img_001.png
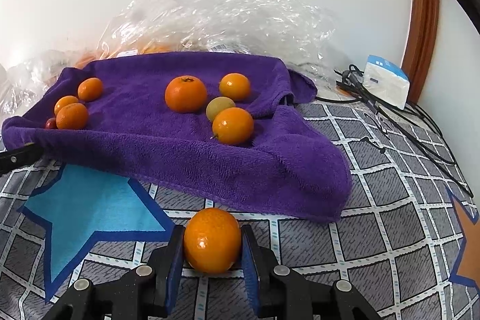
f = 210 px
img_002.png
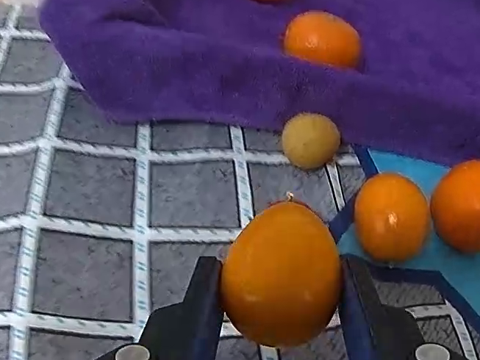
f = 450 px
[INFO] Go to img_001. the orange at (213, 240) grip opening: 2.9 centimetres
